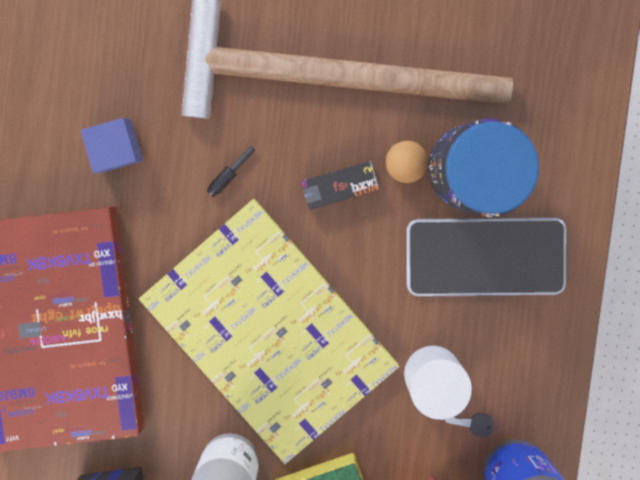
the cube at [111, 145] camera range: 94.7 centimetres.
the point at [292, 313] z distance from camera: 98.3 centimetres.
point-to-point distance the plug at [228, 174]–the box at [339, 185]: 10.7 centimetres.
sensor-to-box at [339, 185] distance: 96.9 centimetres.
